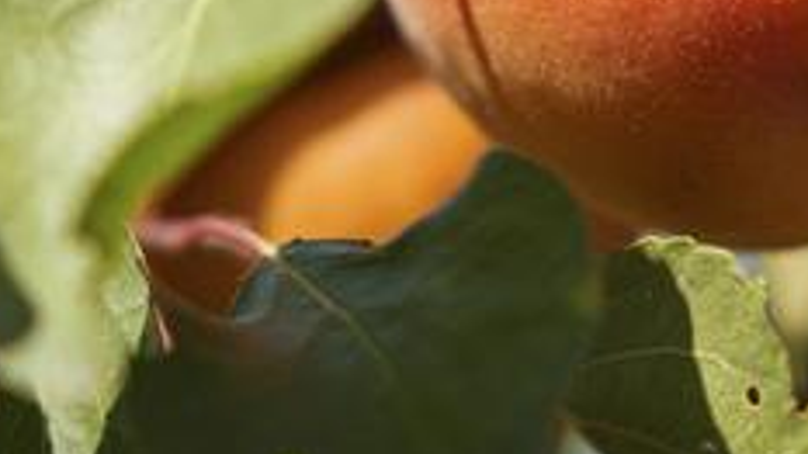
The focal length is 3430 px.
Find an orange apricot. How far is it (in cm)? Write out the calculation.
Position in the image: (327, 168)
Opposite edges: (150, 258), (452, 102)
Size in pixels = sqrt((452 - 150)**2 + (258 - 102)**2) = 340 px
Actual size ~ 2.9 cm
Depth = focal length * actual size / size in pixels = 3430 * 2.9 / 340 = 29.3 cm
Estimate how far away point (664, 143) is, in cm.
24.2
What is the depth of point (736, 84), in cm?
24.1
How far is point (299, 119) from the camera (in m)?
0.297
